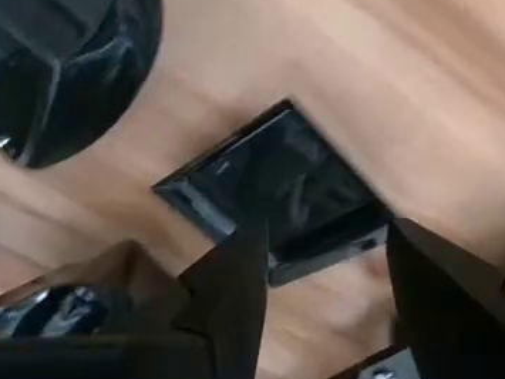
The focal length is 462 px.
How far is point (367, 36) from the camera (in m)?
0.13
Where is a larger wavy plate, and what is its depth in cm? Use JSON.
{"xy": [40, 27], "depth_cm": 10.6}
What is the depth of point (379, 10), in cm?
12.2
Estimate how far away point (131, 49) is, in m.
0.11
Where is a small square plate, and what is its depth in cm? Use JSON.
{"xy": [275, 190], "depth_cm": 14.9}
